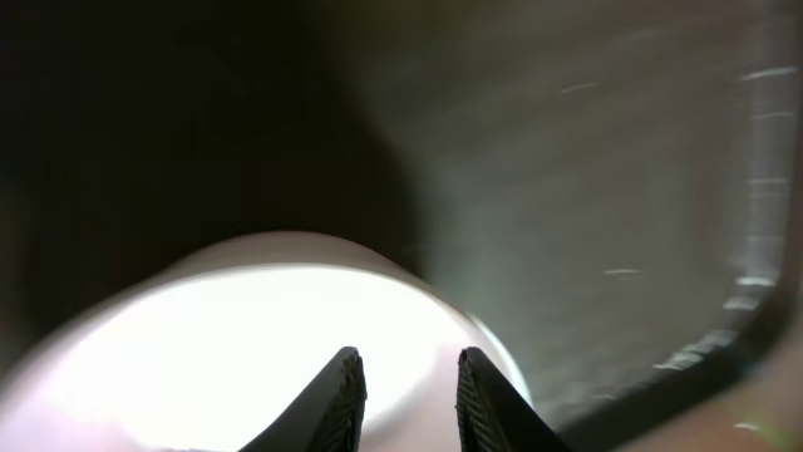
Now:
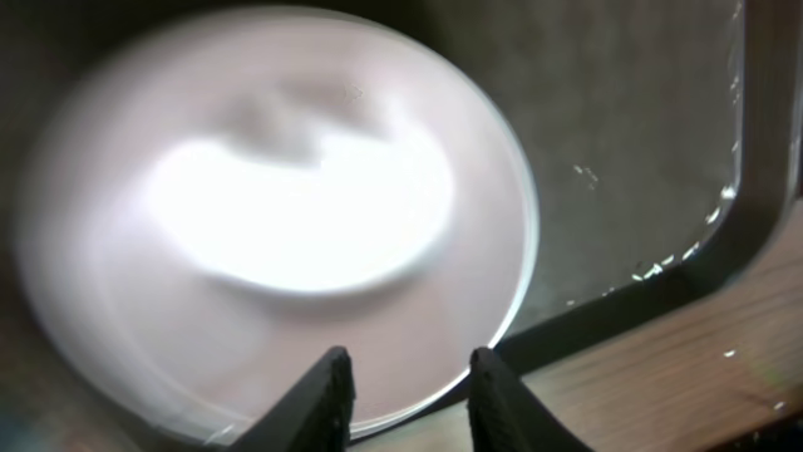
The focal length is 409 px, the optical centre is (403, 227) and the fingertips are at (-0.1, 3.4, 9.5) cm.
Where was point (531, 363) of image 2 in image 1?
out of view
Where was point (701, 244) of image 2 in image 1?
[723, 329]
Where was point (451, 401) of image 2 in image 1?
out of view
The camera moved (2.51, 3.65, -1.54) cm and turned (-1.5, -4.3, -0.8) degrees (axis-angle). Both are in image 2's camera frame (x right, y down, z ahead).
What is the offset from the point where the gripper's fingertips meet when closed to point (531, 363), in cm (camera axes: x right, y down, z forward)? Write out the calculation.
In image 1: out of view, so can't triangulate
Estimated depth: about 18.6 cm
Right of the camera = (x - centre x) * depth / focal length = (531 - 403) * 18.6 / 409 = 5.8 cm
Down from the camera = (y - centre y) * depth / focal length = (363 - 227) * 18.6 / 409 = 6.2 cm
From the fingertips = (right, down, depth) - fingertips = (5.8, 6.2, 18.6) - (-0.1, 3.4, 9.5) = (5.9, 2.8, 9.1) cm
Would closing now pinch that exact spot? no
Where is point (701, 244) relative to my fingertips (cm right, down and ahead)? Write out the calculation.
In image 1: (723, 329)
Lens distortion: small
Without the rotation = (723, 329) rotated by (1.5, 4.3, 0.8) degrees = (772, 329)
Shift in y = 329 - 244 = 85 px
Pixels from centre = 329 - 227 = 102 px
Depth = (focal length * move down - pixels from centre * move ahead) / shift = (409 * 3.65 - 102 * (-1.54)) / 85 = (1492.85 - (-157.08)) / 85 = 1649.93 / 85 = 19.4 cm
Right of the camera: about 14.3 cm
Down from the camera: about 0.8 cm
From the fingertips = (right, down, depth) - fingertips = (14.3, 0.8, 19.4) - (-0.1, 3.4, 9.5) = (14.4, -2.6, 9.9) cm
Would closing now pinch that exact spot? no
